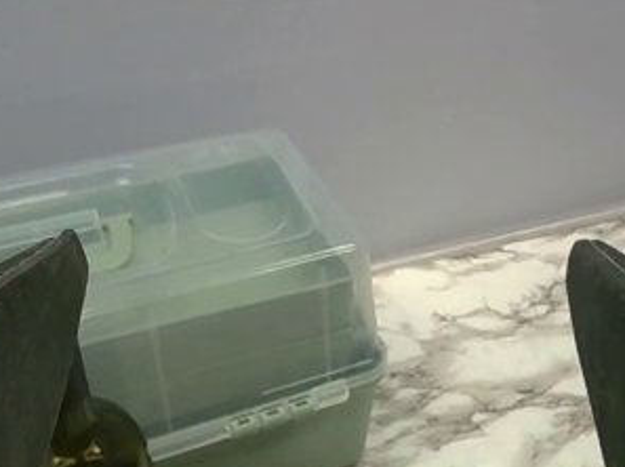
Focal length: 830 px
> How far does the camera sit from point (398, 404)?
The camera is 70.7 centimetres from point (398, 404).
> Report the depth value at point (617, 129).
Estimated at 88.3 centimetres.
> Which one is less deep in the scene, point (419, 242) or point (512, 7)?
It looks like point (512, 7) is nearer.
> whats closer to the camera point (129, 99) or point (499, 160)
The closer one is point (129, 99).
